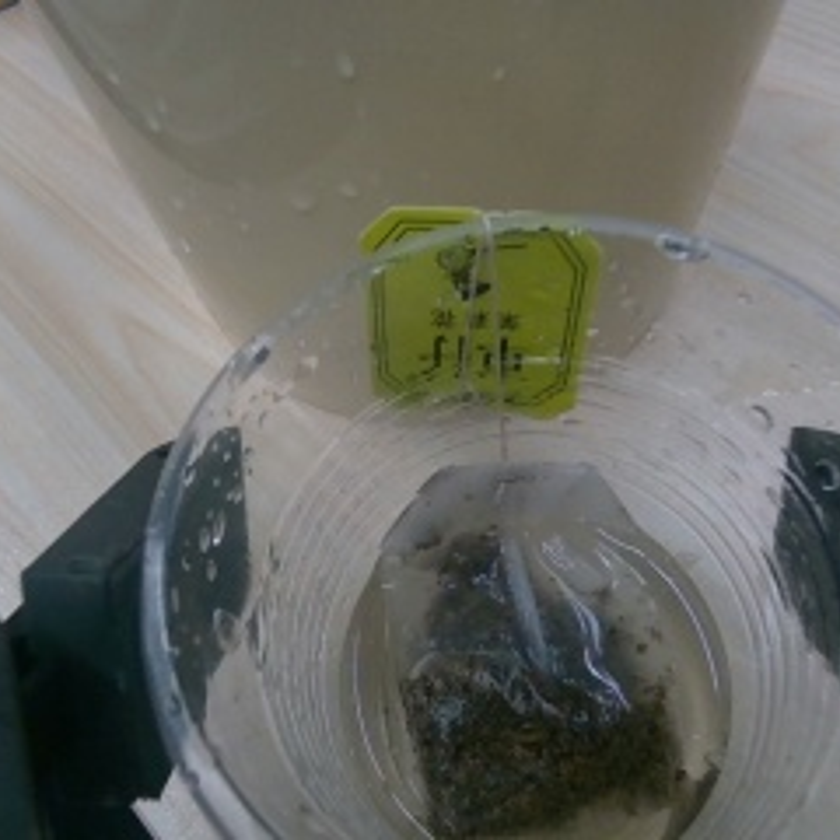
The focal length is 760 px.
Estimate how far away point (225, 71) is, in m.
0.106
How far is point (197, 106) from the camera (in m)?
0.112
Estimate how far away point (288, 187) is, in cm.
12.2
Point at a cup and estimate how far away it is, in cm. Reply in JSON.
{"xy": [299, 113], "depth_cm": 11.0}
